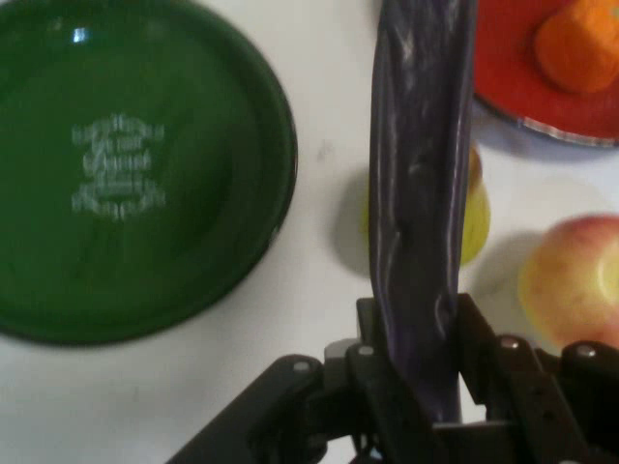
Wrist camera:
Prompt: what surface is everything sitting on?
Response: The items are on a plain white or off-white surface.

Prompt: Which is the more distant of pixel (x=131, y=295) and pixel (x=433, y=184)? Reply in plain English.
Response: It would be pixel (x=131, y=295).

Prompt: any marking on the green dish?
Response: Yes, there's pale ornate lettering with a decorative border printed in it.

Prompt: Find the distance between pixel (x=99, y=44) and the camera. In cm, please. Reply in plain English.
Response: Estimated at 37.5 centimeters.

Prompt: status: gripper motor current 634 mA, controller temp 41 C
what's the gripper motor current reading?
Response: 634 mA

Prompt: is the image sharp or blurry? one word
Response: Blurry

